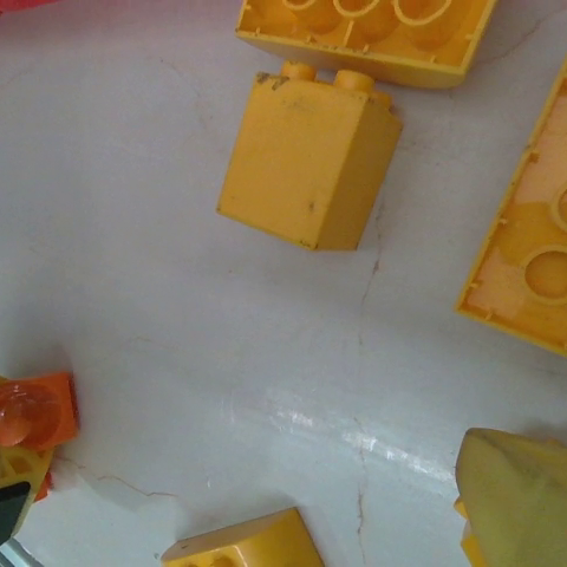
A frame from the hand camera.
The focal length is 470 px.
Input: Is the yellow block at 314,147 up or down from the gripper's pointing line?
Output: It's up.
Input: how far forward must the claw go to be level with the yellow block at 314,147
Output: I'd say 1.8 in.
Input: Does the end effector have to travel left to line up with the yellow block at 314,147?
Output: No
